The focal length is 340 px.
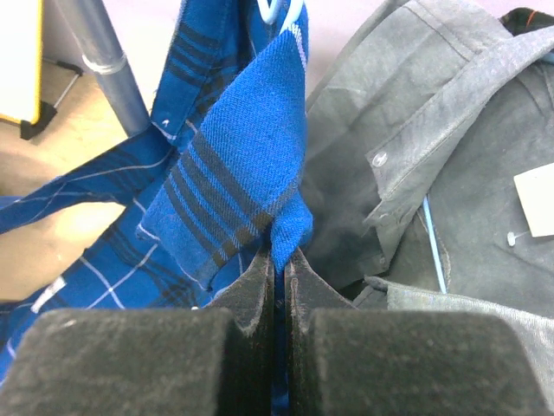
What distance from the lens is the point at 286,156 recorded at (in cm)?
11.6

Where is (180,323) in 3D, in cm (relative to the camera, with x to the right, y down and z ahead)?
(-1.0, 1.1, 3.4)

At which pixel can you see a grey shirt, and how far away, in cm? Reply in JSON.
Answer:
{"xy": [415, 129], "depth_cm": 21.7}

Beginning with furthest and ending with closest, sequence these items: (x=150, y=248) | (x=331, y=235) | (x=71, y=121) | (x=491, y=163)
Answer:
(x=71, y=121), (x=150, y=248), (x=331, y=235), (x=491, y=163)

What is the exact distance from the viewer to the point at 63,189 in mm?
278

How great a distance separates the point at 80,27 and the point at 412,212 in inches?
8.85

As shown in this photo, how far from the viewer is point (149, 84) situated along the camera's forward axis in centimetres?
60.8

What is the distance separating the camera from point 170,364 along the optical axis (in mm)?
31

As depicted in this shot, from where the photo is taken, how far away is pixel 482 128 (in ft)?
0.649

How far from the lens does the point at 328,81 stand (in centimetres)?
32.4

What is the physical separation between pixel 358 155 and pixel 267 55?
0.671ft

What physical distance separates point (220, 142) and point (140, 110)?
14.8cm

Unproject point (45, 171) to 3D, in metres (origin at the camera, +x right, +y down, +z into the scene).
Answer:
(-0.382, -0.067, 0.540)

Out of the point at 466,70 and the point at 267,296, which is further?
the point at 466,70

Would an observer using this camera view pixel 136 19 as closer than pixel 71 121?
Yes

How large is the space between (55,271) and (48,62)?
0.390 meters

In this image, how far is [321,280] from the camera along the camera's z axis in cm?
9.9

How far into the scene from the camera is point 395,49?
26.0 cm
